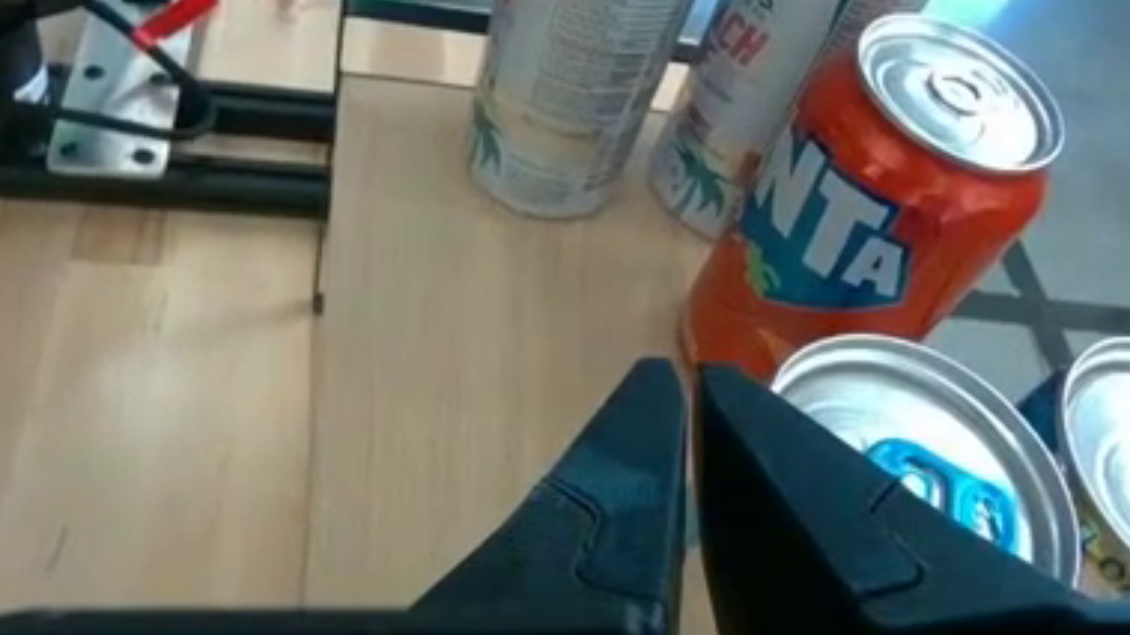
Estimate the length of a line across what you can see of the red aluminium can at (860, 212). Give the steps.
True span ~ 6.2 cm
Endpoints: (764, 152), (974, 283)
Span in pixels = sqrt((974 - 764)**2 + (283 - 152)**2) = 248 px
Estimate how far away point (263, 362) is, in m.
0.431
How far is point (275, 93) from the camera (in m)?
0.509
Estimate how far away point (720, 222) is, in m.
0.338
